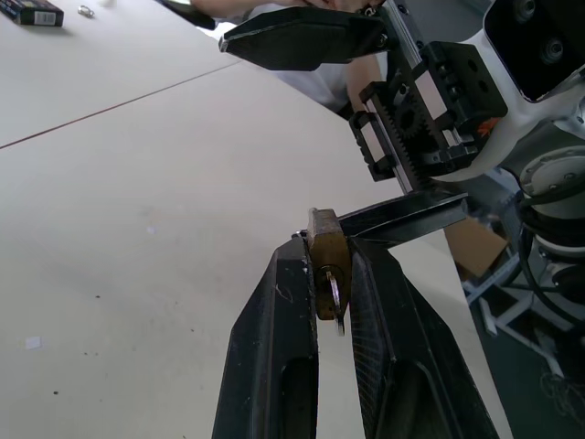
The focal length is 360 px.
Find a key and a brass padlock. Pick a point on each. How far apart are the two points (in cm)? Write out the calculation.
Key: at (336, 294), depth ≈ 8.8 cm
Brass padlock: at (324, 262), depth ≈ 9.3 cm
Difference across the image ≈ 0.8 cm
Depth difference = 9.3 - 8.8 = 0.5 cm
Total distance = sqrt(difference across the image^2 + depth difference^2) = sqrt(0.8^2 + 0.5^2) = 0.9 cm
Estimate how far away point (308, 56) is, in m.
0.15
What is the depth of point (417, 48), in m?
0.14
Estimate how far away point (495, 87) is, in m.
0.13
